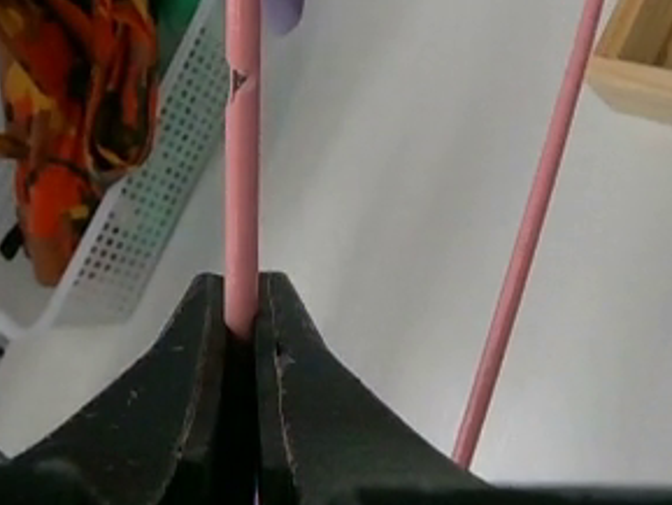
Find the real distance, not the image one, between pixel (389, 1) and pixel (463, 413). 340 mm
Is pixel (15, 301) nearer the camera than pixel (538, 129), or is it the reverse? pixel (538, 129)
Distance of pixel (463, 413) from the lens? 587 mm
